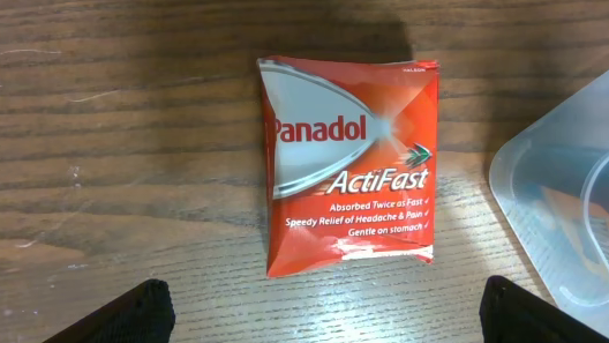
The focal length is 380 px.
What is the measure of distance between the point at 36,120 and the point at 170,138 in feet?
0.186

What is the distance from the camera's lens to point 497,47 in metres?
0.173

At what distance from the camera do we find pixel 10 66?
16.0cm

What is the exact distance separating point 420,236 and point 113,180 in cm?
13.5

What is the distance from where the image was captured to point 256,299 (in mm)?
182

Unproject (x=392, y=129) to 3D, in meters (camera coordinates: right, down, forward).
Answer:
(0.033, -0.016, 0.140)

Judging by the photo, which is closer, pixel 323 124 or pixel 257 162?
pixel 323 124

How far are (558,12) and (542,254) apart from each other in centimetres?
12.1

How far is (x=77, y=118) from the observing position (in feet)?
0.541

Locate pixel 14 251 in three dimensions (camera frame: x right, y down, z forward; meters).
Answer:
(-0.130, 0.036, 0.171)

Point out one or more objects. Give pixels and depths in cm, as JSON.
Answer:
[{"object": "red Panadol sachet", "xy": [348, 164], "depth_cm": 13.8}, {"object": "wooden table", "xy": [85, 129], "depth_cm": 16.6}]

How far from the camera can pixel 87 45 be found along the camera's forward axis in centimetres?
16.1

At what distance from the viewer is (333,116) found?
13.6 centimetres

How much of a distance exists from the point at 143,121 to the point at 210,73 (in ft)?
0.120

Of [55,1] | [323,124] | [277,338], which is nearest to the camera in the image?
[323,124]

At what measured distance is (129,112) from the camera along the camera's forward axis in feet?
0.545

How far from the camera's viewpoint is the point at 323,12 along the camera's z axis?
16.6cm

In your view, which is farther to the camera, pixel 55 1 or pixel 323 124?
pixel 55 1
